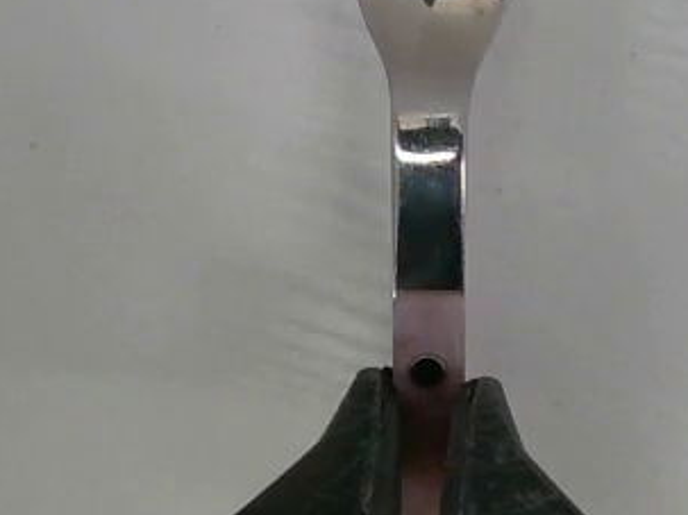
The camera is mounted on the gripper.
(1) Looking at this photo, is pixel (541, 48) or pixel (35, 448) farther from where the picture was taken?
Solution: pixel (35, 448)
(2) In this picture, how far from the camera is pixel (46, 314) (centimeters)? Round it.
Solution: 18
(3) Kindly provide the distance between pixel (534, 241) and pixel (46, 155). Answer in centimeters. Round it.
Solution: 9
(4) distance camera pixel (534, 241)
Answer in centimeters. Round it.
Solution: 16
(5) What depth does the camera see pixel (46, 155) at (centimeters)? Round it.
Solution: 18
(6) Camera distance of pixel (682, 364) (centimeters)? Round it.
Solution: 16
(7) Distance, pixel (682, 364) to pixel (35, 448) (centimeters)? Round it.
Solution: 13
